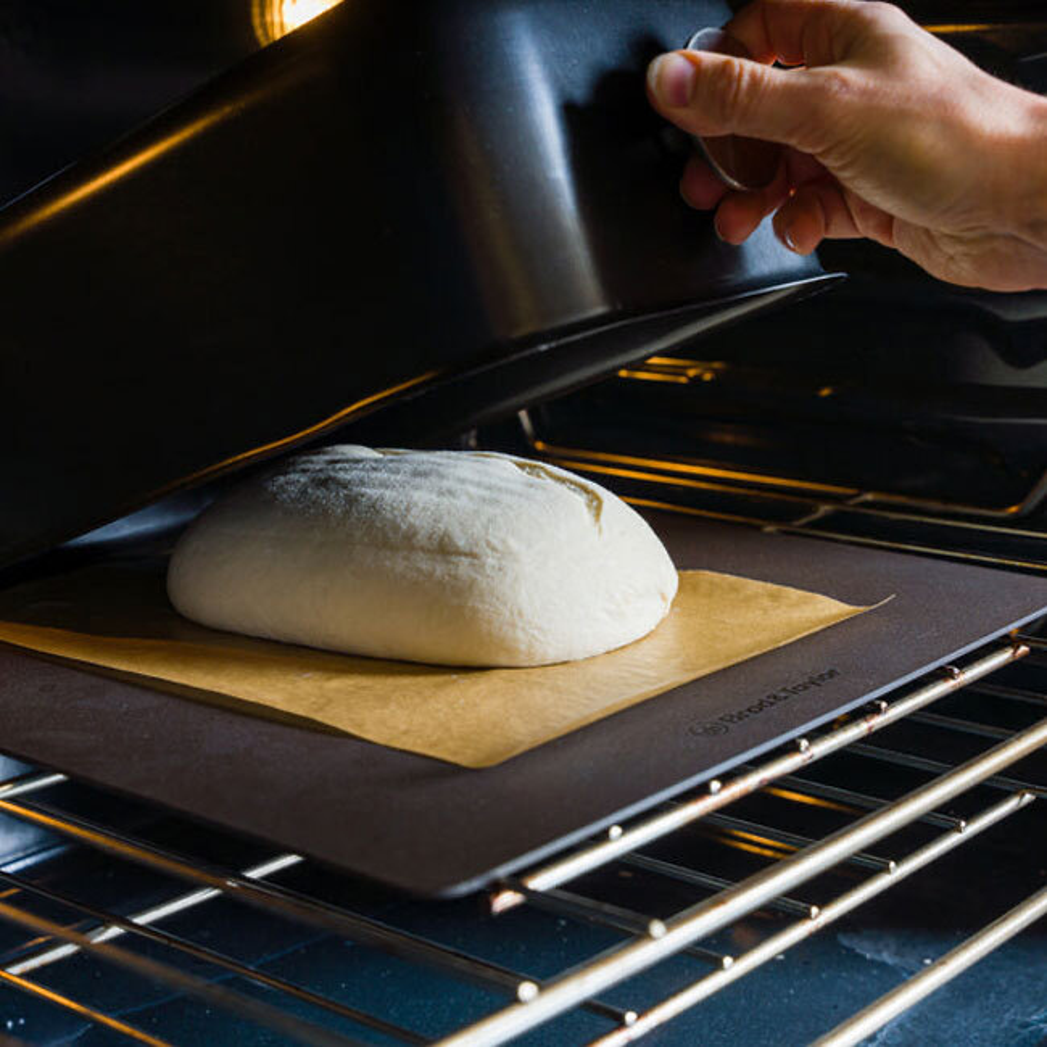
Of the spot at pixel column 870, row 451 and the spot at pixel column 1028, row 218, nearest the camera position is the spot at pixel column 1028, row 218.
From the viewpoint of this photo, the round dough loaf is 891 millimetres away.
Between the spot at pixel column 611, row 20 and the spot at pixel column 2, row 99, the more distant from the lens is the spot at pixel column 2, row 99.
